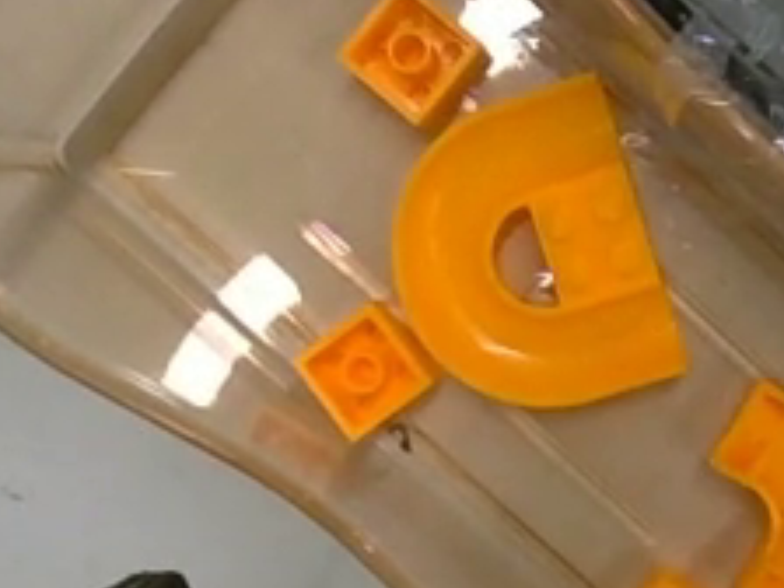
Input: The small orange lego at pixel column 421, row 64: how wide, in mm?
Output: Roughly 18 millimeters
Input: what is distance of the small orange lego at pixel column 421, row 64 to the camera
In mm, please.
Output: Roughly 203 millimeters
